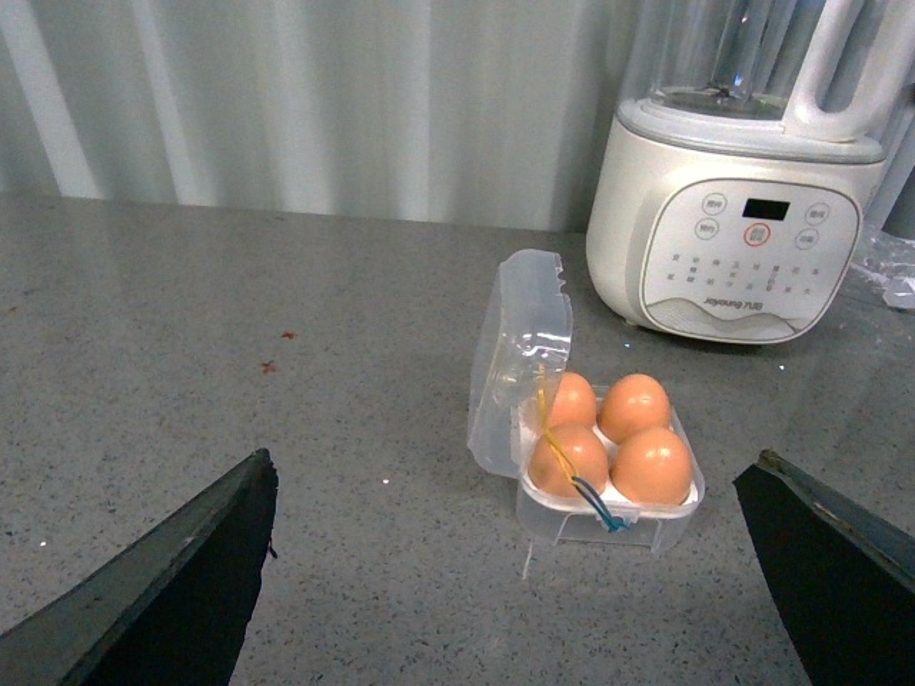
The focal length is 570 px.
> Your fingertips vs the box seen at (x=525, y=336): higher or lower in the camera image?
lower
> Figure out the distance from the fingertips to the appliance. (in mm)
394 millimeters
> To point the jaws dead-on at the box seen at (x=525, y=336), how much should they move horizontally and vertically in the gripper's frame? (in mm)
21 millimeters right / 47 millimeters down
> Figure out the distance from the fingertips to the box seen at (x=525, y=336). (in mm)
147 millimeters
